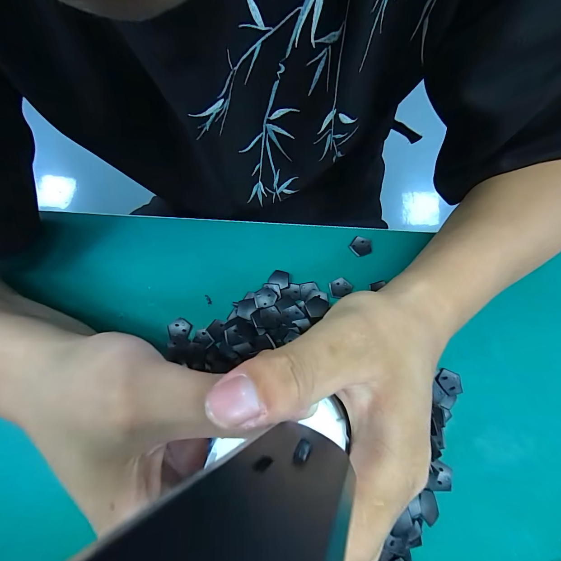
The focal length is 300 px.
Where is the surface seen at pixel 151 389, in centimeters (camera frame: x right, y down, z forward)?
(-4.2, 3.5, 9.5)

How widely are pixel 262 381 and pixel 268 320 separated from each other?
0.151 metres

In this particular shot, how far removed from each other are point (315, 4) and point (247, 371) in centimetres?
20.0

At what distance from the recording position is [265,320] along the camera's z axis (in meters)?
0.243

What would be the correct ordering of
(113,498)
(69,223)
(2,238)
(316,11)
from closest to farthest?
1. (113,498)
2. (316,11)
3. (2,238)
4. (69,223)

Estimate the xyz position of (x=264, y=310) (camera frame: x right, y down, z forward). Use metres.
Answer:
(-0.013, 0.025, 0.245)

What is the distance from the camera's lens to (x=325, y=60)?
0.618 ft

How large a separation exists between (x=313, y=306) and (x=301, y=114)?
0.490ft

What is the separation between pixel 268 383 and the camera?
91 mm

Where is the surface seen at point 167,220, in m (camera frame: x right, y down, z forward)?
(-0.118, -0.062, 0.309)

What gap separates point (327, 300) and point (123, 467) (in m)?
0.183

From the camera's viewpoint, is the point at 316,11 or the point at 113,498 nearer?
the point at 113,498

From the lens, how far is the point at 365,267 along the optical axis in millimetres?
260

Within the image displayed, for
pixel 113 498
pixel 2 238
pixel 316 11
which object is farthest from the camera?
pixel 2 238

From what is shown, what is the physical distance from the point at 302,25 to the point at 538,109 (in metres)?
0.154

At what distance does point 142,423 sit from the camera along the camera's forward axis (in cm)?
9.2

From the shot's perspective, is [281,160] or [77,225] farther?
[77,225]

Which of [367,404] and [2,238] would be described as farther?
[2,238]

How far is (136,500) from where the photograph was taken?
0.340 feet

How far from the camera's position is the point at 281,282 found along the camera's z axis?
0.853 ft

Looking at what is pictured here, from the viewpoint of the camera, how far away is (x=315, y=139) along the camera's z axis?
237mm

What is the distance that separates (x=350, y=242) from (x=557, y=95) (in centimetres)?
15.8

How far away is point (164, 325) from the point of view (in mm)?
252
